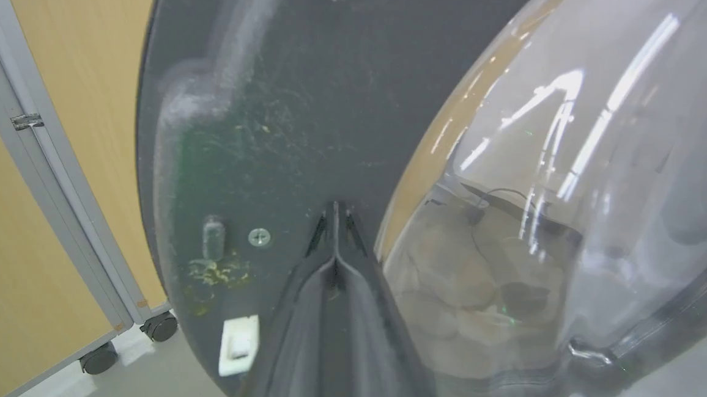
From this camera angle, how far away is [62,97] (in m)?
0.414

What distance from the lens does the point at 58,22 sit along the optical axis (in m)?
0.378

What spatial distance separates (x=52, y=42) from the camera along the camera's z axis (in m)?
0.385

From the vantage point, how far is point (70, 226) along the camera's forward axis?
477 millimetres

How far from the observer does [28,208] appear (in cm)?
43.9

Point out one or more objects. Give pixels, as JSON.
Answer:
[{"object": "wood-coloured panel", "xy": [2, 217]}, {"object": "screw", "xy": [259, 237]}]

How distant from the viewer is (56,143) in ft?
1.402

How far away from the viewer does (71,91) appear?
0.417 meters

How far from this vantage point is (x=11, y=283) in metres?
0.461
